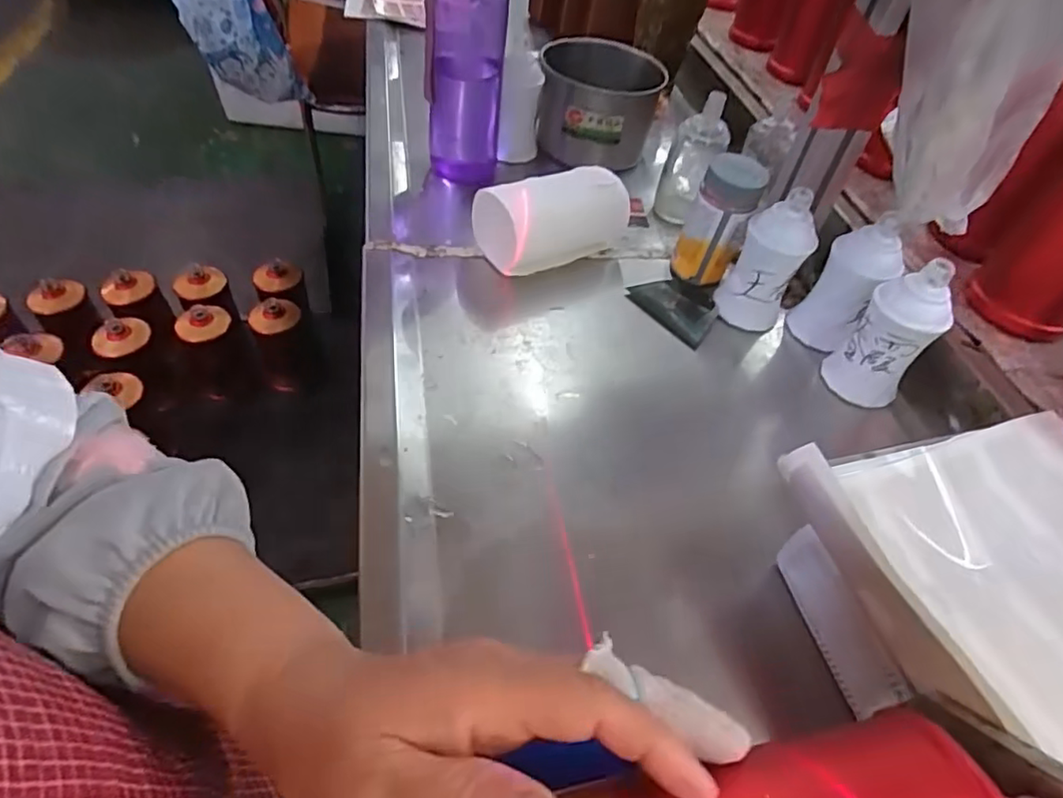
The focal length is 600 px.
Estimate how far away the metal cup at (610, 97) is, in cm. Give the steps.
Opposite edges: (604, 38), (604, 168)
Actual span ≈ 14.5 cm
Apparent span = 168 − 38 = 130 px
Distance = focal length × actual span / apparent span = 600 × 14.5 / 130 = 66.9 cm
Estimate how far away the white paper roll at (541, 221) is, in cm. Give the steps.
Opposite edges: (474, 239), (630, 202)
Actual span ≈ 14.6 cm
Apparent span = √((630 − 474)² + (239 − 202)²) = 160 px
Distance = focal length × actual span / apparent span = 600 × 14.6 / 160 = 54.8 cm
